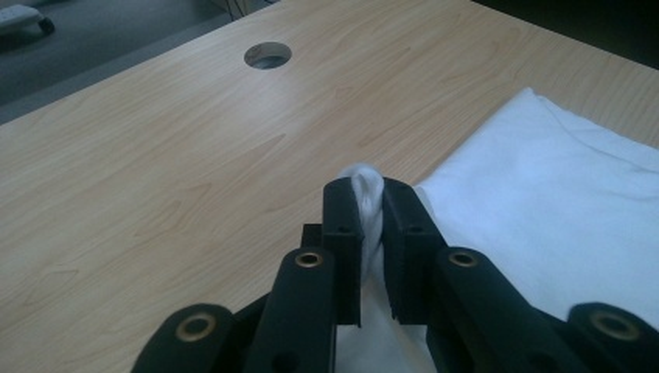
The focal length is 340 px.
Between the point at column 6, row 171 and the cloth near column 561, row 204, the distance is 16.4 inches.
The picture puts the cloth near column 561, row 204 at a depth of 9.0 inches.
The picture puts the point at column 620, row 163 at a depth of 9.6 inches.
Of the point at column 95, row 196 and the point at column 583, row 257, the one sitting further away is the point at column 95, row 196.
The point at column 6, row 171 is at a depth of 10.4 inches.
